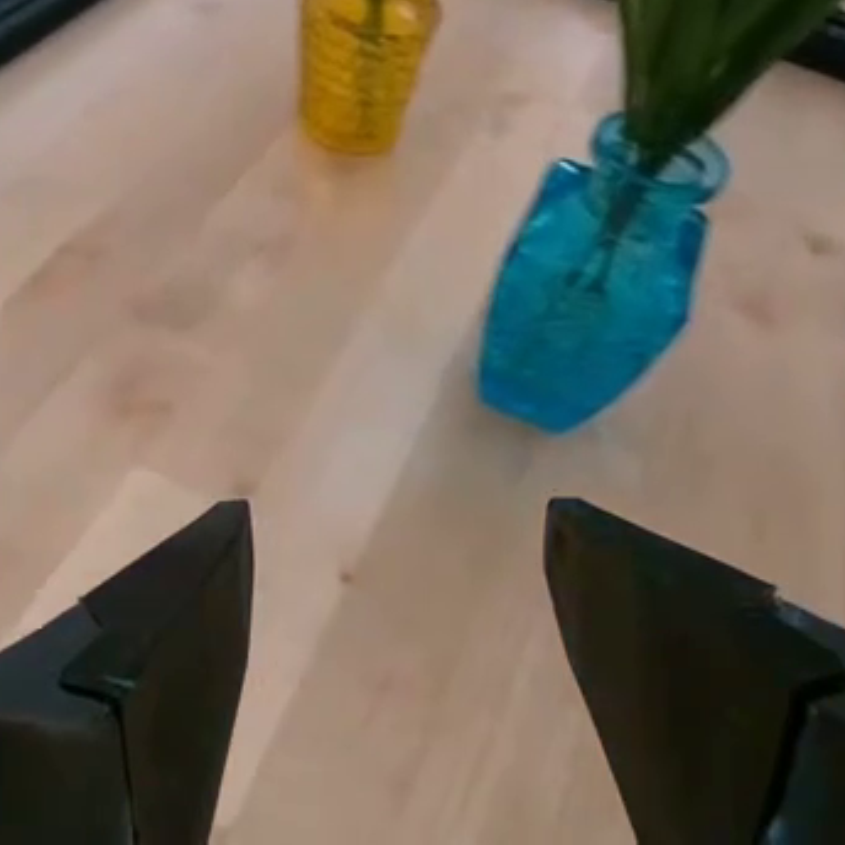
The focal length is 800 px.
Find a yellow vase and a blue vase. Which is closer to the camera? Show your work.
Yellow vase: pixel (357, 52), depth: about 41.3 cm
Blue vase: pixel (588, 305), depth: about 29.2 cm
Comparison: 29.2 < 41.3
Closer: blue vase
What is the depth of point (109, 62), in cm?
47.4
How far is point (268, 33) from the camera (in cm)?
51.8
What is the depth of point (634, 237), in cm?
27.8
